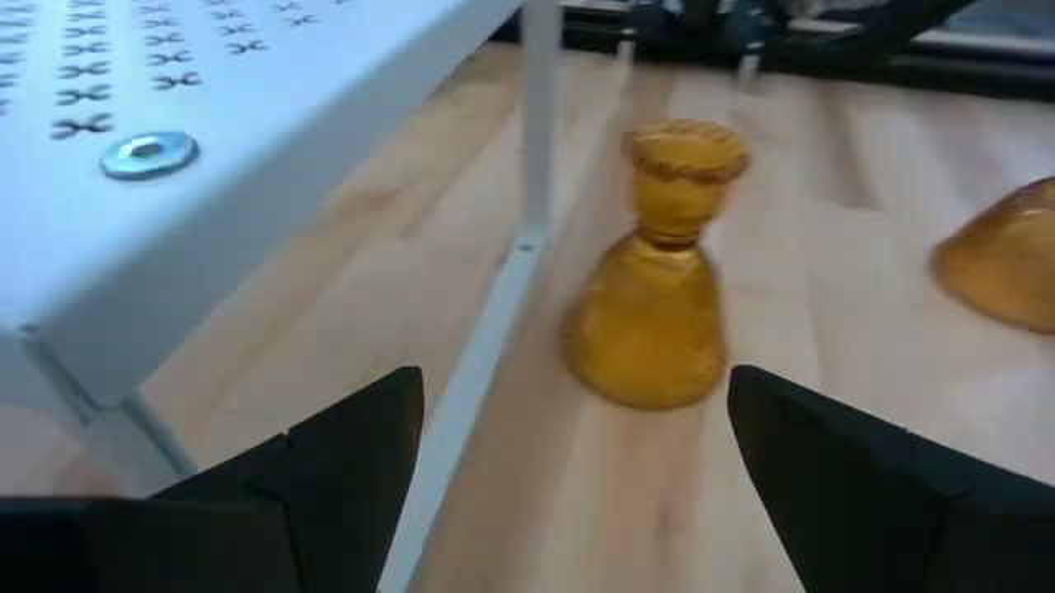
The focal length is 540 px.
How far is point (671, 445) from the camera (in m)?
0.197
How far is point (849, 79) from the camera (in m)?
0.465
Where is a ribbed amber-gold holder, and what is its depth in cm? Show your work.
Pixel: (643, 346)
Edge pixels: (637, 405), (669, 120)
Span in the image = √((669 - 637)² + (405 - 120)²) = 287 px
Actual span ≈ 10.5 cm
Depth = focal length · actual span / span in the image = 540 · 10.5 / 287 = 19.8 cm
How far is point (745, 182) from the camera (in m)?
0.342
